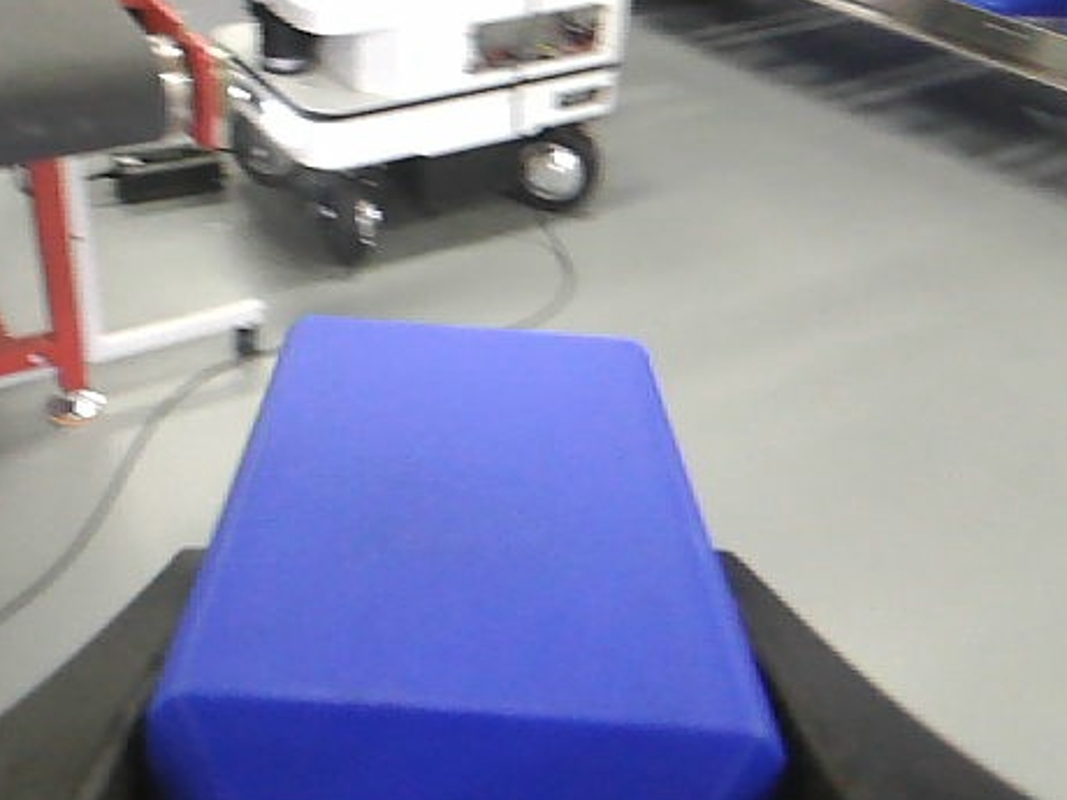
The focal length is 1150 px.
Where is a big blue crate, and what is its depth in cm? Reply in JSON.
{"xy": [458, 703], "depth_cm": 8.6}
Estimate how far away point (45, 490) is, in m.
1.620
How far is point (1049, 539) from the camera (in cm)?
165.2
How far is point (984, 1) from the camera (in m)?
2.617
